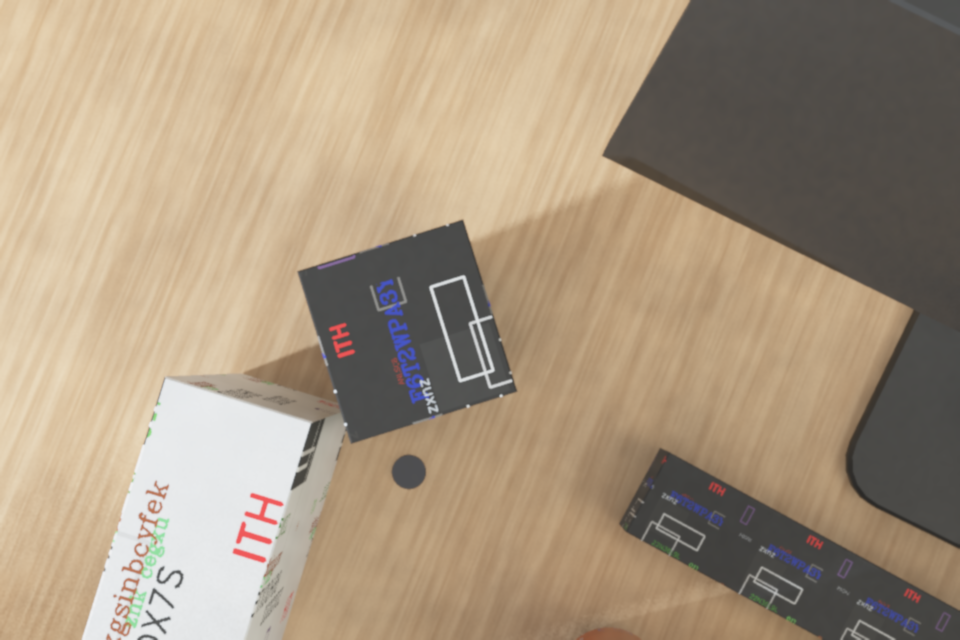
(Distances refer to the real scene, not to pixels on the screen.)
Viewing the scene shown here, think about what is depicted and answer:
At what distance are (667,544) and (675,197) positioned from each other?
0.182 m

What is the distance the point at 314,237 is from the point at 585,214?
14.3 centimetres

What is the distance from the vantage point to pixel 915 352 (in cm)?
81.5

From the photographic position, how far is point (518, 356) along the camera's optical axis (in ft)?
2.706

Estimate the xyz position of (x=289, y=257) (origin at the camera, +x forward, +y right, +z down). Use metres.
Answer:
(0.826, -0.100, -0.033)

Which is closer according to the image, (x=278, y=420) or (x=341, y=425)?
(x=278, y=420)

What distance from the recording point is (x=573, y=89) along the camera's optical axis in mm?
829

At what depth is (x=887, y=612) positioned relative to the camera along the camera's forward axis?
781mm

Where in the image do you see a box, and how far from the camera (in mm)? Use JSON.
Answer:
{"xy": [407, 331], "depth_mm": 625}

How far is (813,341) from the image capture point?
825 mm

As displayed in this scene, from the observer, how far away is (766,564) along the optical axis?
2.564ft

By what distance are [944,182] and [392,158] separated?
42.2 cm

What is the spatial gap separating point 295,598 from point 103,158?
252 mm

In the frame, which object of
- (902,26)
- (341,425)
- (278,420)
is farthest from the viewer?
(341,425)

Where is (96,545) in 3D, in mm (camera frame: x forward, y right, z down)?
(822, -200, 118)

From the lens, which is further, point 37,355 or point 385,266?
point 37,355

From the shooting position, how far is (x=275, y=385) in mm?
809

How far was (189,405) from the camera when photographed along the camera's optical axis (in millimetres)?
625
